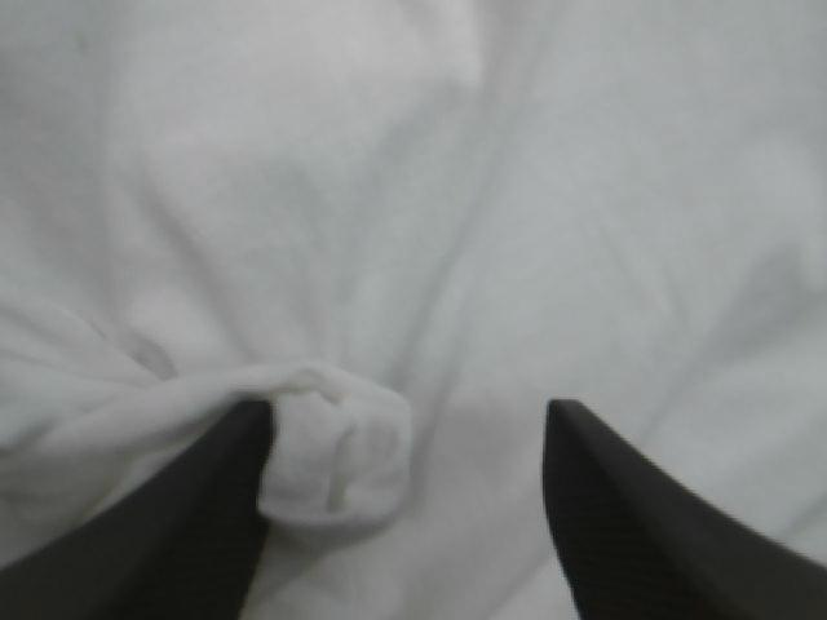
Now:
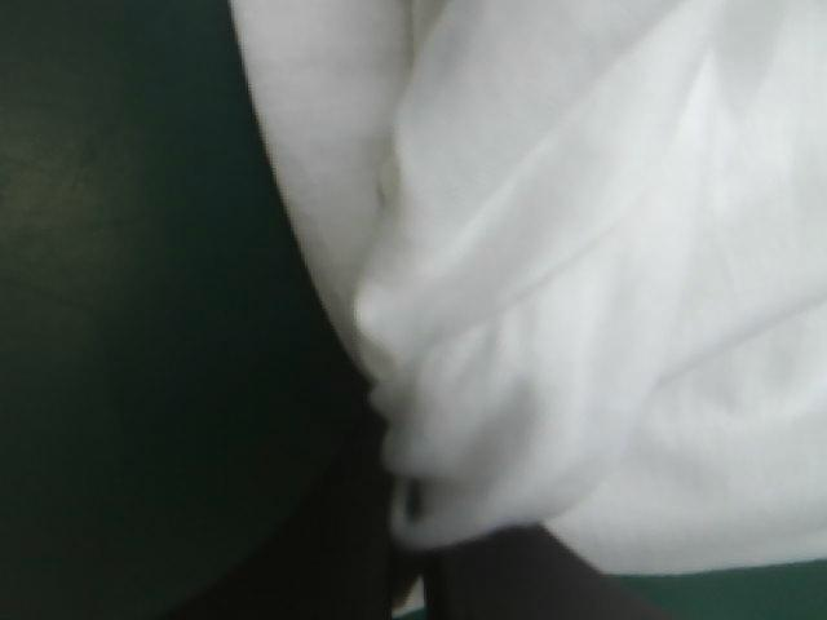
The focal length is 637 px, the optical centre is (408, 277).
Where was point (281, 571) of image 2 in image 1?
on the gripper
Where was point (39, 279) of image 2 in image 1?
out of view
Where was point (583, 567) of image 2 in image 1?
on the gripper
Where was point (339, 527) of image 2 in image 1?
on the gripper
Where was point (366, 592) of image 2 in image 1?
on the gripper
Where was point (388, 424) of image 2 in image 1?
on the gripper
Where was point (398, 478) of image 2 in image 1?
on the gripper
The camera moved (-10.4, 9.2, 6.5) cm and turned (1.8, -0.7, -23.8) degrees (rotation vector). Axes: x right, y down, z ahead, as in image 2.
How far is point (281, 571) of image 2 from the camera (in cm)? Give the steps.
Same point in image 1: it moves with the camera, so can't triangulate
Estimated depth ≈ 6.7 cm
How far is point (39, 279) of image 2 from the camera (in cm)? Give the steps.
Same point in image 1: out of view, so can't triangulate
Estimated depth ≈ 9.9 cm
